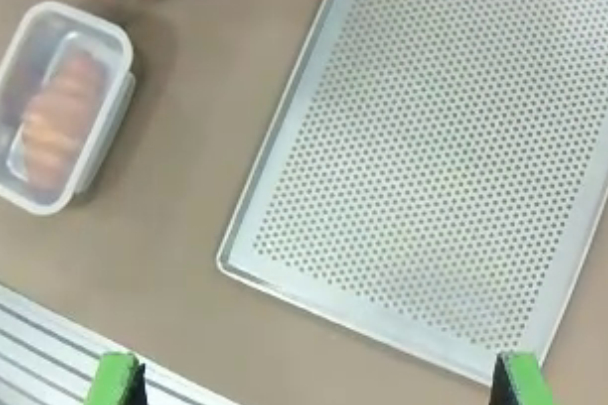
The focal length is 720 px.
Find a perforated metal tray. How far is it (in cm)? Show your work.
Location: (430, 179)
Edges: (294, 68), (604, 195)
Apparent size = sqrt((604 - 294)^2 + (195 - 68)^2) = 335 px
Actual size ≈ 30.9 cm
Distance from the camera = focal length * actual size / apparent size = 720 * 30.9 / 335 = 66.4 cm
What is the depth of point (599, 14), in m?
0.629
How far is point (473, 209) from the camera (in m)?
0.631
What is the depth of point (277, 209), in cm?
66.1
